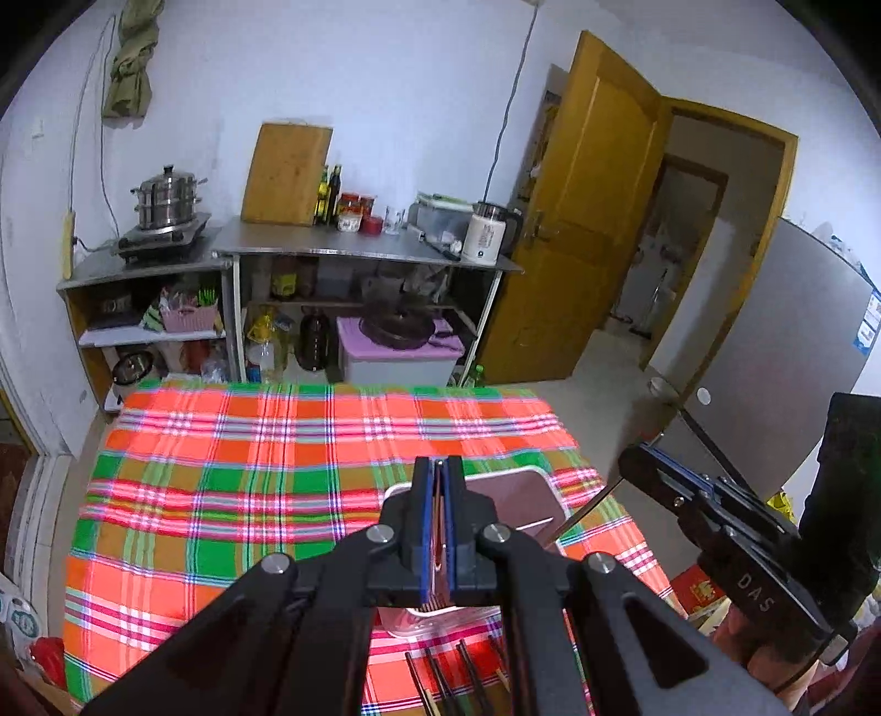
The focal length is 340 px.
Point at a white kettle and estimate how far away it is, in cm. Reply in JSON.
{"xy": [488, 224], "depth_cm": 117.4}
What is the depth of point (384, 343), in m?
1.378
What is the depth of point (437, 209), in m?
1.295
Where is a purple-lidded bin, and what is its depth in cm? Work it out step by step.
Location: (368, 364)
Opposite edges: (340, 350), (462, 354)
Span in pixels = √((462 - 340)² + (354 - 350)²) = 122 px
Real span ≈ 52.4 cm
Distance = focal length × real span / span in pixels = 340 × 52.4 / 122 = 146.0 cm
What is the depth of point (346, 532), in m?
0.326
